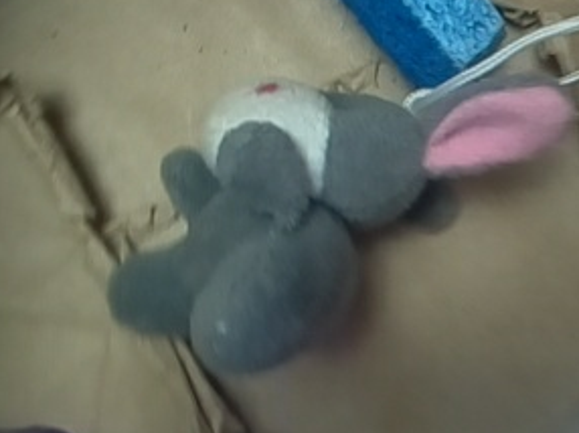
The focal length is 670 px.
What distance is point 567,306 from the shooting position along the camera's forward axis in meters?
0.142

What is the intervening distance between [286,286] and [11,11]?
9.6cm

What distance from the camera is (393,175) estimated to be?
11.3 cm

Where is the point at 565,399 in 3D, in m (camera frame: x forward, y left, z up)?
(0.141, -0.061, -0.040)

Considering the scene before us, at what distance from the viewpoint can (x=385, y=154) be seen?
0.113m

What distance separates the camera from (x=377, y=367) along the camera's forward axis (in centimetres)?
14.5

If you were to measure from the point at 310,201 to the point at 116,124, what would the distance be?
5.9 cm

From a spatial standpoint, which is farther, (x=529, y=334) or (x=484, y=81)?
(x=529, y=334)

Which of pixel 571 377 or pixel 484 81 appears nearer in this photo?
pixel 484 81

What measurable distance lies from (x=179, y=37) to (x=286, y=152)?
0.056 meters

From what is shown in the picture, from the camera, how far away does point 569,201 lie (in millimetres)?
143

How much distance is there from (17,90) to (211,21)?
0.143 feet

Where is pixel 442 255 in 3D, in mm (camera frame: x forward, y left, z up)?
(146, -33, -9)

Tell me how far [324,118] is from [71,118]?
66 mm

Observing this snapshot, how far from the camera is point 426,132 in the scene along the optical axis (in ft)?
0.378

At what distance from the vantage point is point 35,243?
0.484ft

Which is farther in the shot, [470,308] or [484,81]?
[470,308]

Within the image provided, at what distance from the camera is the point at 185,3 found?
0.150 m

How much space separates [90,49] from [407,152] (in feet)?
0.259

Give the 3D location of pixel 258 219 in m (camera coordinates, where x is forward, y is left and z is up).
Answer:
(0.109, 0.005, 0.000)

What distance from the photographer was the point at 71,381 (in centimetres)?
14.6
